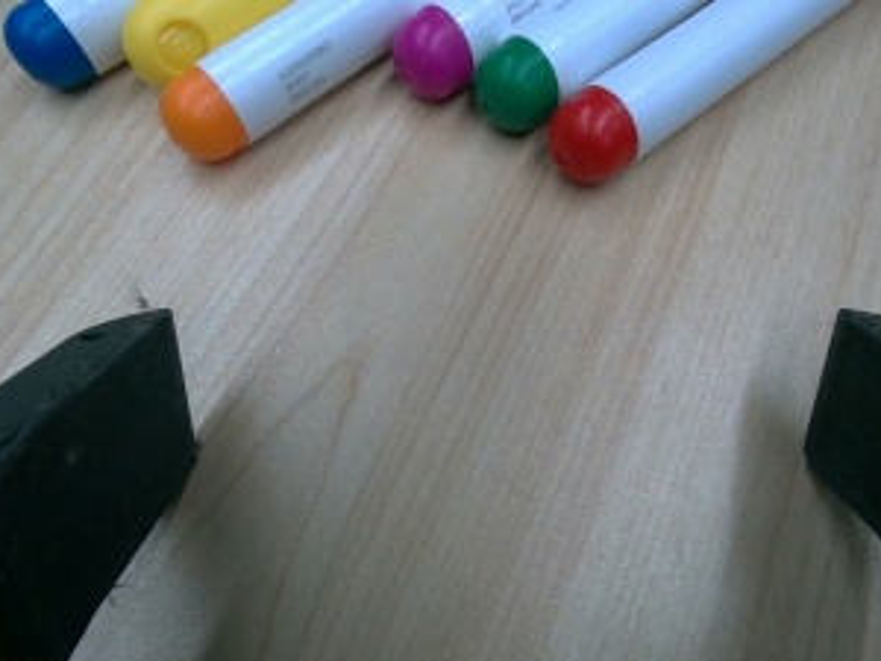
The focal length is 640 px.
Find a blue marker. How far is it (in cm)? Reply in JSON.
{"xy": [60, 33], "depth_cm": 11.0}
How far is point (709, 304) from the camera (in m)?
0.105
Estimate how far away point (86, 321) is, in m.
0.102
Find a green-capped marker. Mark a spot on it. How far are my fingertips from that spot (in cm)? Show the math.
Where the fingertips would meet: at (509, 364), depth: about 11.2 cm
Green-capped marker: at (515, 80), depth: about 10.6 cm
Ahead = object depth - fingertip depth = 10.6 - 11.2 = -0.6 cm
Right of the fingertips: about 0.1 cm
Down from the fingertips: about -4.7 cm
Total distance = sqrt(ahead^2 + right^2 + down^2) = sqrt((-0.6)^2 + 0.1^2 + (-4.7)^2) = 4.7 cm
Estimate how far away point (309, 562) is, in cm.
8.9
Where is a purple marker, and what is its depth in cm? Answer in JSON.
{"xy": [453, 30], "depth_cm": 10.9}
